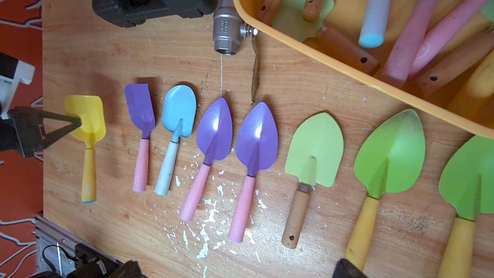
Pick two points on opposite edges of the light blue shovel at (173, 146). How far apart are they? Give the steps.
Real span ~ 19.5 cm
Endpoints: (167, 192), (183, 85)
Span in pixels = sqrt((183 - 167)**2 + (192 - 85)**2) = 108 px
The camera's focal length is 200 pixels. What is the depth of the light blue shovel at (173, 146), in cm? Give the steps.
Depth = focal length * real span / span in pixels = 200 * 19.5 / 108 = 36.1 cm
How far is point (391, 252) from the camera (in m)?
0.28
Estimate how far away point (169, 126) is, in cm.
39.6
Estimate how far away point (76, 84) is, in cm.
50.3
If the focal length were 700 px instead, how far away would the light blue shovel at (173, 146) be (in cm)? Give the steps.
Depth = focal length * real span / span in pixels = 700 * 19.5 / 108 = 126.4 cm
